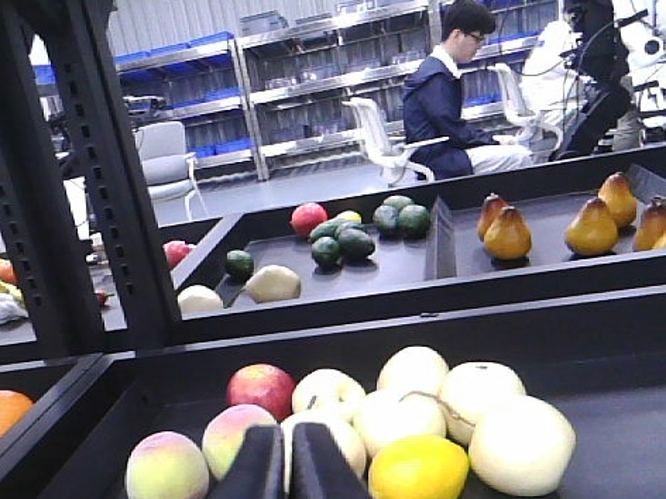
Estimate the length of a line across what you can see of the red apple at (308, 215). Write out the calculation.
True size ≈ 7.9 cm
Endpoints: (294, 228), (321, 205)
Size in pixels = √((321 - 294)² + (228 - 205)²) = 35 px
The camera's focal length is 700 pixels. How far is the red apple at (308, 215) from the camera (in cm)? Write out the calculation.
Depth = focal length × true size / size in pixels = 700 × 7.9 / 35 = 158.0 cm
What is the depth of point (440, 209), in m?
1.459
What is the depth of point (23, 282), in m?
0.906
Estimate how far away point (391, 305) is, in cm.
91.3
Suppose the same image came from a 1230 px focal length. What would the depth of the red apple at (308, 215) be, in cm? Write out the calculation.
Depth = focal length × true size / size in pixels = 1230 × 7.9 / 35 = 277.6 cm
